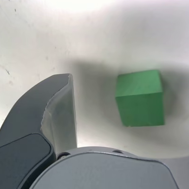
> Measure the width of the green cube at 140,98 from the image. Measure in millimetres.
My estimate is 40 mm.
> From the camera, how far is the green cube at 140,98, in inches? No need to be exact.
Approximately 6 in.
